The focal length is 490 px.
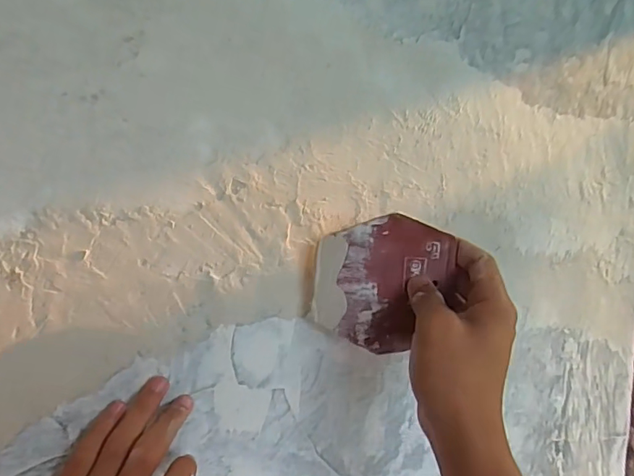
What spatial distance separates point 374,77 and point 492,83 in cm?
11.7

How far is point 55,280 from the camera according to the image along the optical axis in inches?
11.81

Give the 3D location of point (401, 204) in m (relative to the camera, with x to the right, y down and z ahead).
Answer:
(0.068, -0.027, 0.391)

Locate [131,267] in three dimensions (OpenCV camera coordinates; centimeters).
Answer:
(-12.1, 2.0, 31.6)

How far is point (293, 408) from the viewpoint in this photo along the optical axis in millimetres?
366

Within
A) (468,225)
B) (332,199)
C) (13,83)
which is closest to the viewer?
(13,83)

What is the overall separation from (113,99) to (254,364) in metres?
0.202

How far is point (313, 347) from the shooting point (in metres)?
0.370

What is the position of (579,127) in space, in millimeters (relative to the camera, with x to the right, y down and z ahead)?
(249, -105, 460)

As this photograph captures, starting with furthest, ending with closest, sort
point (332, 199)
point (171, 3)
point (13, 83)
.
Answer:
point (332, 199)
point (171, 3)
point (13, 83)

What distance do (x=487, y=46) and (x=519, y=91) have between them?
50mm

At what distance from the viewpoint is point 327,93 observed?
0.361 m

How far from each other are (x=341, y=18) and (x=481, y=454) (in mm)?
304

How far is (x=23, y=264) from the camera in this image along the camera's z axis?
0.960ft

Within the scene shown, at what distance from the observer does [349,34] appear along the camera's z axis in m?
0.365

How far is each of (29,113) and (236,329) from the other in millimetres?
189

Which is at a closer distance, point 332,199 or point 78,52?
point 78,52

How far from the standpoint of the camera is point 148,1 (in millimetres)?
310

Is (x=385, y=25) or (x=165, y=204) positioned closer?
(x=165, y=204)

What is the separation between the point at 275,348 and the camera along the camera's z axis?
357 mm

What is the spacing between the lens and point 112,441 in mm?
295

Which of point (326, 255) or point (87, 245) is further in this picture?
point (326, 255)

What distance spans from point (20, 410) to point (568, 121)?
0.494 metres
